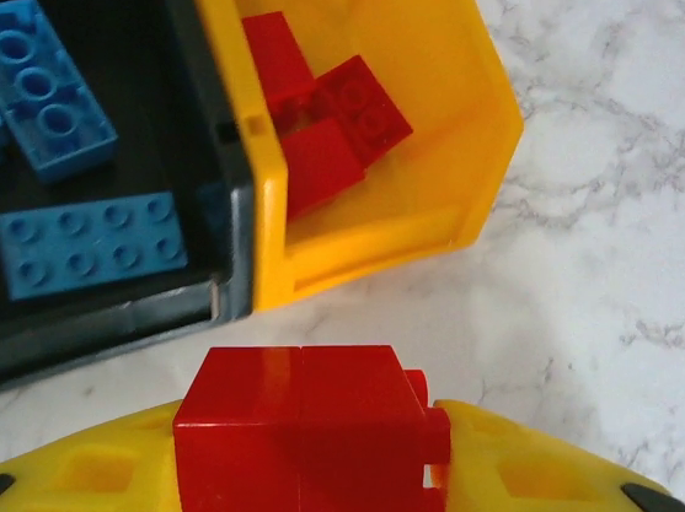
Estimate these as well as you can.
- Setting something down next to the blue brick @ (79, 244) but not between the blue brick @ (79, 244) and the red lego @ (305, 447), which side of the blue brick @ (79, 244) should it go, left or right?
- Left
- Poking the blue brick @ (79, 244) so it drifts toward the red lego @ (305, 447): left or right side, as the camera sees it?
- Left
- With view-space z negative in front of the camera, would the blue brick @ (79, 244) or the red lego @ (305, 447) have a z of smaller magnitude? Answer the blue brick @ (79, 244) or the red lego @ (305, 447).
- The red lego
- Sweeping upward from the bottom border of the picture, would the red lego @ (305, 447) be reached before the blue brick @ (79, 244)?
- Yes
- With a depth crop keeping only points closer than some threshold, which of the blue brick @ (79, 244) or the red lego @ (305, 447) could be kept while the other is removed?
- The red lego
